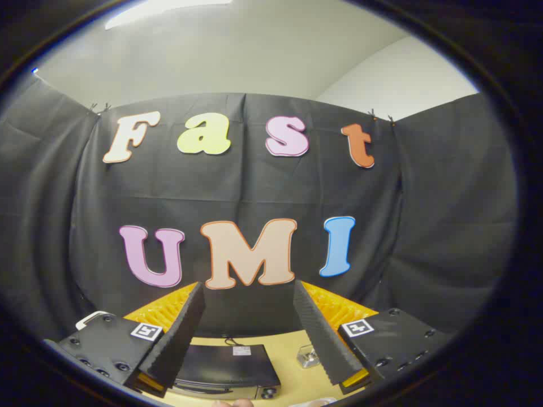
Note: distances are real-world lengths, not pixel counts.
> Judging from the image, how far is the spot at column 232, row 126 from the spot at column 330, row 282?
87.3 cm.
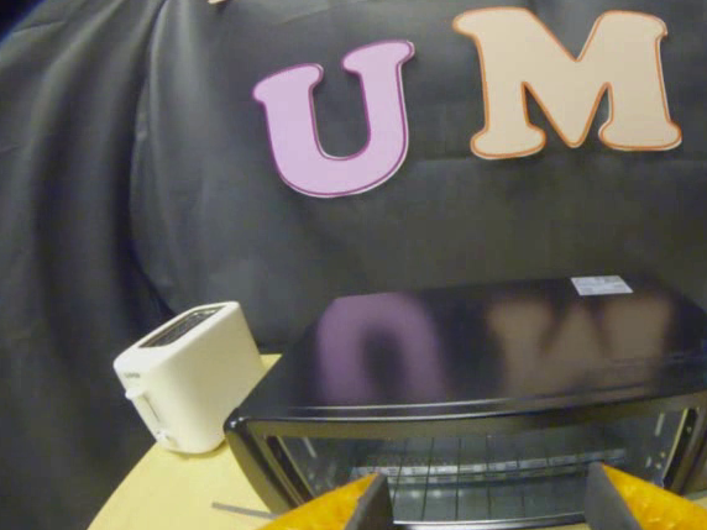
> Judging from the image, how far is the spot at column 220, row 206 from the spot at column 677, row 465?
79.7 cm.
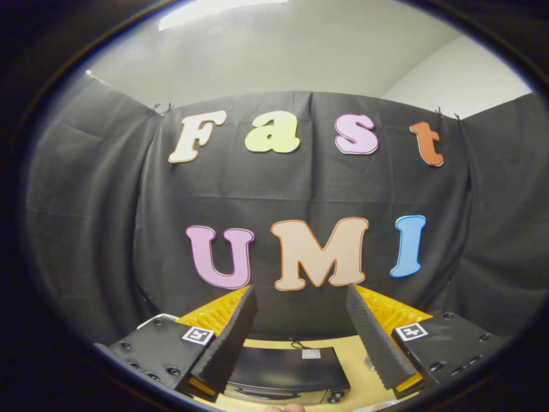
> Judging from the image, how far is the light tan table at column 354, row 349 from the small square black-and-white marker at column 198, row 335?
81.4 cm.
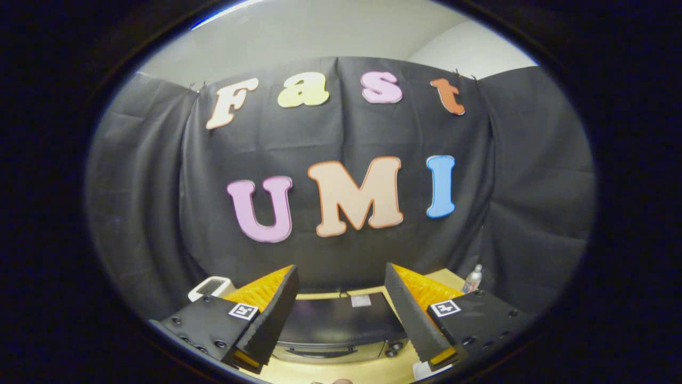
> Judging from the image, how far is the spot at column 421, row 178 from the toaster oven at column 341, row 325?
68.6 cm.
